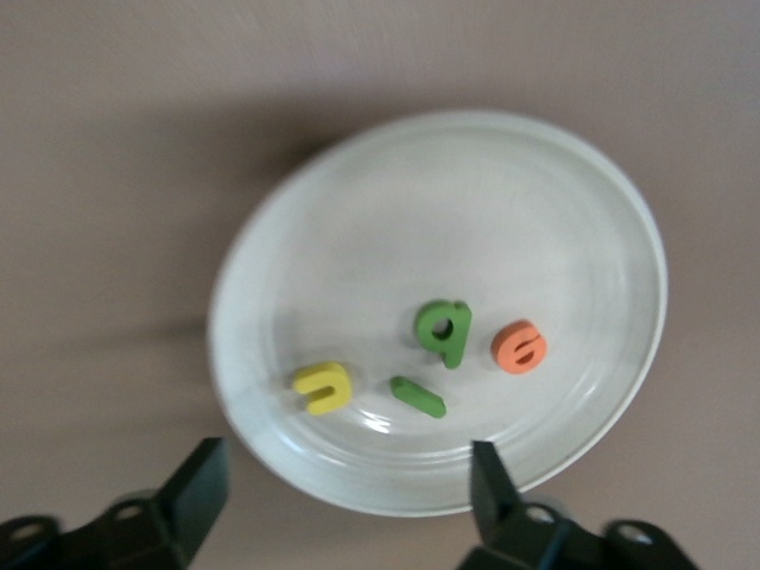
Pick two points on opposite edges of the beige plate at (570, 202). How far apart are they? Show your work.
True size ~ 19.6 cm
Edges: (217, 388), (659, 238)
Size in pixels = sqrt((659 - 217)**2 + (388 - 238)**2) = 467 px
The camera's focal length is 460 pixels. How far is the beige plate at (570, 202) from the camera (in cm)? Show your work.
Distance from the camera = focal length * true size / size in pixels = 460 * 19.6 / 467 = 19.3 cm
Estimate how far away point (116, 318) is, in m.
0.206
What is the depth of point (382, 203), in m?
0.192
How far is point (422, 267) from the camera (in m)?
0.208
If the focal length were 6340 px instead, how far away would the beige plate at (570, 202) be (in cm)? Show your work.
Distance from the camera = focal length * true size / size in pixels = 6340 * 19.6 / 467 = 266.1 cm
